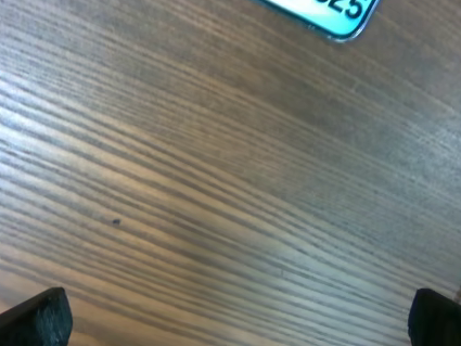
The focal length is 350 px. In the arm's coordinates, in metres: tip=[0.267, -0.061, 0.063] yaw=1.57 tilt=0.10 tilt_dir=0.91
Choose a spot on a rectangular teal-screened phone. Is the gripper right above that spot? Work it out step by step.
Rectangular teal-screened phone: pixel (334, 8)
Going straight down, the gripper lands at: (230, 172)
Error right in the picture ≈ 0.037 m
Error up in the picture ≈ 0.070 m
Picture right, in the arm's axes = (cos(yaw), sin(yaw)) = (cos(1.57), sin(1.57)) = (0.001, 1.000)
Picture up, in the arm's axes = (-sin(yaw), cos(yaw)) = (-1.000, 0.001)
Move = error right × picture right + error up × picture up = 0.037 × (0.001, 1.000) + 0.070 × (-1.000, 0.001) = (-0.070, 0.037) m
Target = tip + move = (0.267, -0.061) + (-0.070, 0.037) = (0.197, -0.024) m
Length of the move = √((-0.070)² + 0.037²) = 0.079 m
Lined up (within 0.02 m)? 0.079 ≥ 0.02, so no
